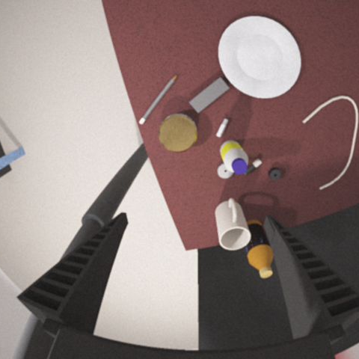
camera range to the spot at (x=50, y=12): 84 centimetres
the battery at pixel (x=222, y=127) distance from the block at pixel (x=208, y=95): 8 centimetres
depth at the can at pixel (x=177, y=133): 42 centimetres
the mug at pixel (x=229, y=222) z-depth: 44 centimetres
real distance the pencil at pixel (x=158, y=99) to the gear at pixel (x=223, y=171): 23 centimetres
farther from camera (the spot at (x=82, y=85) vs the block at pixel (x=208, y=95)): the spot at (x=82, y=85)
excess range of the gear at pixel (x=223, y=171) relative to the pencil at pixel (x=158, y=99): 6 centimetres
